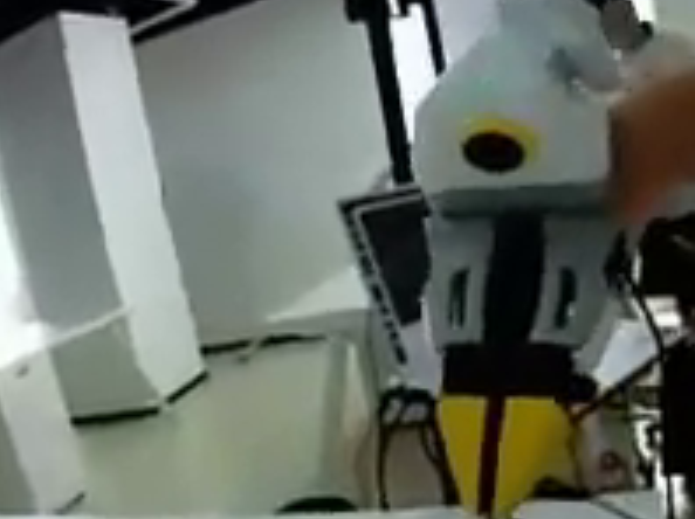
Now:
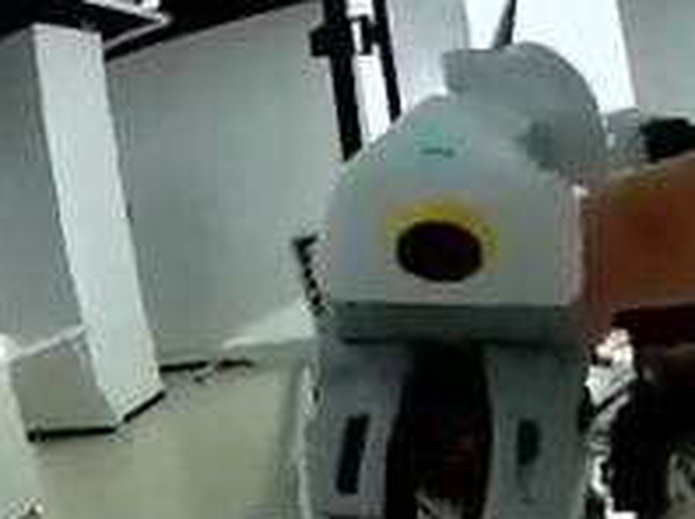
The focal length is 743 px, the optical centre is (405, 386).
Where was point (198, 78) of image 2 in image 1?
[227, 59]
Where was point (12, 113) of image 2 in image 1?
[42, 102]
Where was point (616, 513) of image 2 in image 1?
[663, 476]
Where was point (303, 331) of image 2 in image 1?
[351, 299]
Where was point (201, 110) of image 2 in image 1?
[232, 89]
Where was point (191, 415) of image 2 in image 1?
[235, 394]
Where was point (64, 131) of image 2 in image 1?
[96, 116]
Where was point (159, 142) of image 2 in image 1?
[192, 123]
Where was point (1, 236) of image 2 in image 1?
[37, 224]
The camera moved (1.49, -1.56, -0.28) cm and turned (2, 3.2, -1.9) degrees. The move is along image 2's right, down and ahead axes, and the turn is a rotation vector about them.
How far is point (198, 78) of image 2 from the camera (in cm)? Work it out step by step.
In image 1: (227, 59)
Lens distortion: too large to triangulate
Estimated depth: about 476.4 cm
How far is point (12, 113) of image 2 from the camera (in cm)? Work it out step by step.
In image 1: (42, 102)
Lens distortion: too large to triangulate
Estimated depth: about 392.0 cm
